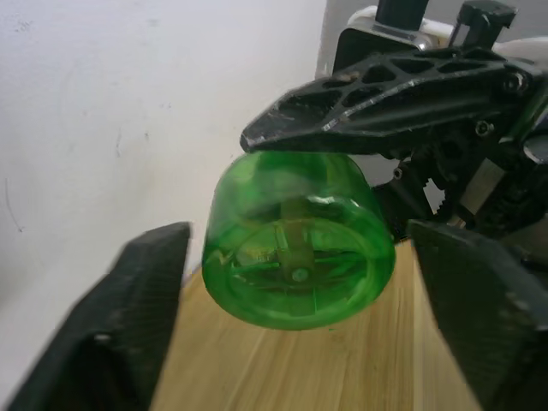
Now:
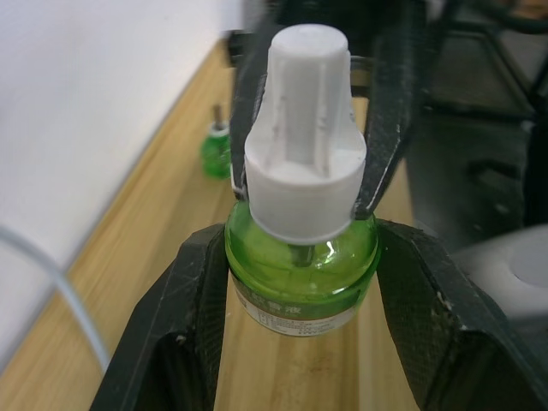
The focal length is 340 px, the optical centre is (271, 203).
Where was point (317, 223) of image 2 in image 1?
moved
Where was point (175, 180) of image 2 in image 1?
[209, 326]
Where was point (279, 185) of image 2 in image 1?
moved
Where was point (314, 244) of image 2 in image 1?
moved
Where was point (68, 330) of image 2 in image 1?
out of view
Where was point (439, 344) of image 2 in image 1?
on the gripper
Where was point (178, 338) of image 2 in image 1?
on the gripper
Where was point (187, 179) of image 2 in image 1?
[222, 327]
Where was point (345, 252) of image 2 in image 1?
moved
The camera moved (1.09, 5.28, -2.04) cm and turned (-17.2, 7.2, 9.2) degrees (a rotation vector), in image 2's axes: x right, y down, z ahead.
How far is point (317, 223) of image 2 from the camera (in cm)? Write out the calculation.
In image 1: it moved, so can't triangulate
Depth by eye ≈ 6.7 cm
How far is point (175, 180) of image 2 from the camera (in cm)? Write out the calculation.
In image 1: (209, 326)
Lens distortion: small
Without the rotation = (209, 326) rotated by (17.2, -7.2, -9.2) degrees = (181, 232)
Shift in y = 232 − 180 = 52 px
Pixels from centre = 232 − 203 = 29 px
Depth = (focal length × move down − pixels from centre × move ahead) / shift = (340 × 5.28 − 29 × (-2.04)) / 52 = (1795.2 − (-59.16)) / 52 = 1854.36 / 52 = 35.7 cm
